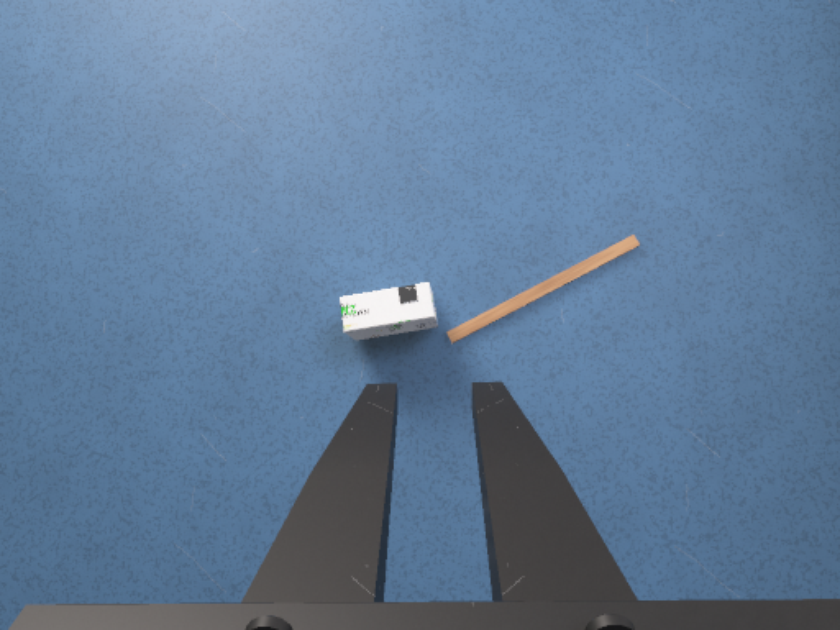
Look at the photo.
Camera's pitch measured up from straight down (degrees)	11
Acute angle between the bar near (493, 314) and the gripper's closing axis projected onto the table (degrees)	26
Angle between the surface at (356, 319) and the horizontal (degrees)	1
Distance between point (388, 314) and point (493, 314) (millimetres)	95
